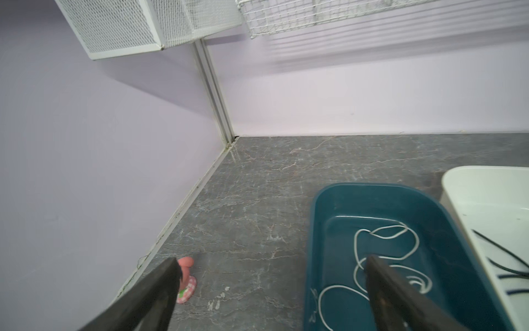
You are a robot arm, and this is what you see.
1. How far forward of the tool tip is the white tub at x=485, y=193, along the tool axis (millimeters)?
166 millimeters
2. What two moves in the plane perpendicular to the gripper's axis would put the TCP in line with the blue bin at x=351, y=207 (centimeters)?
right 14.2 centimeters, then down 11.3 centimeters
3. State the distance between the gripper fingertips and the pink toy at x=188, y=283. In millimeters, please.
248 millimeters
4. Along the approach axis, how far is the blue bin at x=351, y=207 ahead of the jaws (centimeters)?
18.3 centimeters
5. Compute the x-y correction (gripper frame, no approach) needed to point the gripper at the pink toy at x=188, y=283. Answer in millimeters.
left 117 millimeters, then down 187 millimeters
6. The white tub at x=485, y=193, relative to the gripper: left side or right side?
right
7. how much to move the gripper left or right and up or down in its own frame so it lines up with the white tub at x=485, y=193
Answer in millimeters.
right 332 millimeters, then down 77 millimeters
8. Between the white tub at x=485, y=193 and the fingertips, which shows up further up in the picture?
the white tub at x=485, y=193
